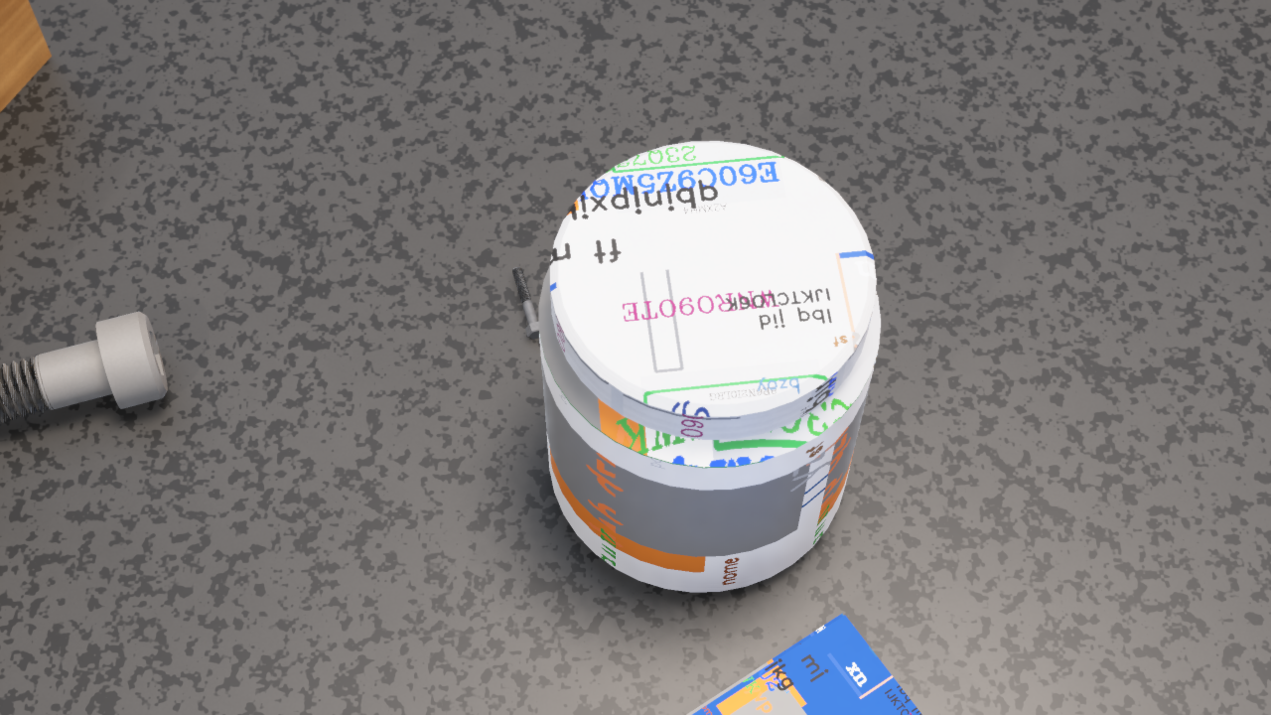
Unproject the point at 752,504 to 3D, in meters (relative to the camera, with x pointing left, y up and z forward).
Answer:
(-0.028, -0.035, 0.436)

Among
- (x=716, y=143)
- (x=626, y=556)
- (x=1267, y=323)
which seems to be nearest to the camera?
(x=716, y=143)

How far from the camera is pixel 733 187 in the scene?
43.0 centimetres

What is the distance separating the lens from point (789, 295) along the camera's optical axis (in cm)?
41.5

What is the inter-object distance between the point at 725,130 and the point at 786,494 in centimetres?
16.0

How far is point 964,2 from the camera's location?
58.7 centimetres

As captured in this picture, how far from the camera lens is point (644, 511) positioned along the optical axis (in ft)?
1.45

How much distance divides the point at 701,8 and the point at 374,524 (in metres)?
0.20

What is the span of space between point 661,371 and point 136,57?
0.25 m

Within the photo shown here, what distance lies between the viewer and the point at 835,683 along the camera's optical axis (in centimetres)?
44.3

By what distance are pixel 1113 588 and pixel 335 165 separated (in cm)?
25.7

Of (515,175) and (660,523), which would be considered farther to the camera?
(515,175)

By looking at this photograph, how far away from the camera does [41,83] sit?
1.864ft

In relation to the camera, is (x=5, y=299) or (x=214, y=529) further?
(x=5, y=299)

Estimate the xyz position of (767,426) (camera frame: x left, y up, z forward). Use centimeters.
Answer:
(-2.9, -1.5, 40.9)

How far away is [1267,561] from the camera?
0.49 metres

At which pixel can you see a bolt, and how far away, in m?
(526, 304), 0.525 m

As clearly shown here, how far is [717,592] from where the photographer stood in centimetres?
48.5
